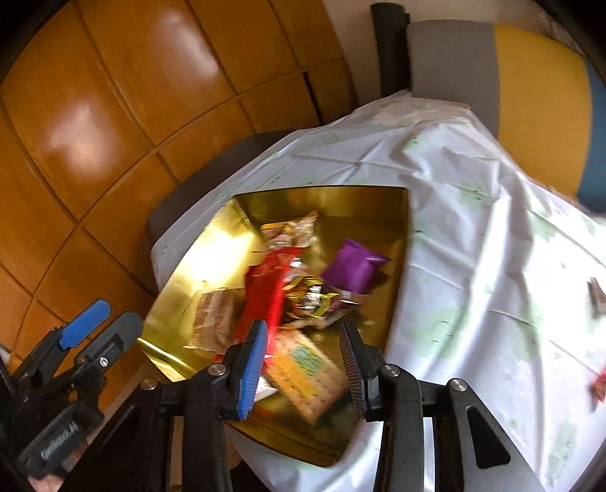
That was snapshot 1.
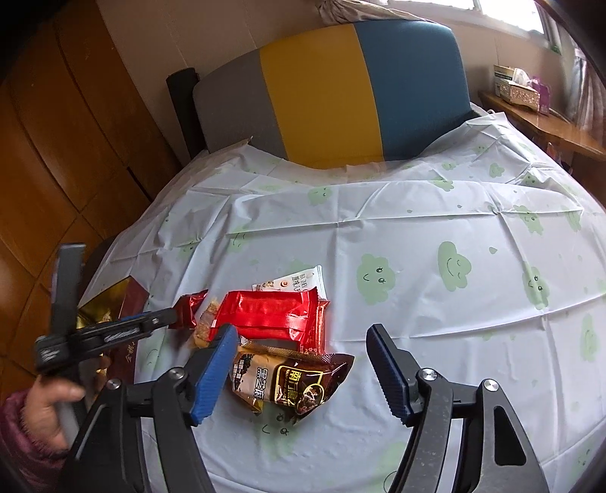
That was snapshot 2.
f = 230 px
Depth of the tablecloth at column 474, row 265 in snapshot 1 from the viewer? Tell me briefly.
19.7 cm or so.

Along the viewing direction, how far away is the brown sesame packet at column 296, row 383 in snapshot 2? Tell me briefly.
Somewhere near 17.3 cm.

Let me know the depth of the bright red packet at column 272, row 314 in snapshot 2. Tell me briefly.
Looks like 22.8 cm.

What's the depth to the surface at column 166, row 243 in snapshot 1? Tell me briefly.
Roughly 45.7 cm from the viewpoint.

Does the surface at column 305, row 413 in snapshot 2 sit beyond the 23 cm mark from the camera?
No.

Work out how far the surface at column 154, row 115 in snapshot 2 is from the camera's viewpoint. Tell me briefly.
103.1 cm, roughly.

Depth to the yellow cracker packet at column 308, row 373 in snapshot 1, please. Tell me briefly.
Roughly 17.4 cm from the viewpoint.

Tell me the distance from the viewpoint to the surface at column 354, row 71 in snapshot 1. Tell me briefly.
Maybe 100.4 cm.

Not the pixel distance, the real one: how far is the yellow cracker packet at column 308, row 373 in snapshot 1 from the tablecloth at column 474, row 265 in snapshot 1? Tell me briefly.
Close to 19.7 cm.

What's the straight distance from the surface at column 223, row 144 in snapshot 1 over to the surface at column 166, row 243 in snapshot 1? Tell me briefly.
About 55.2 cm apart.

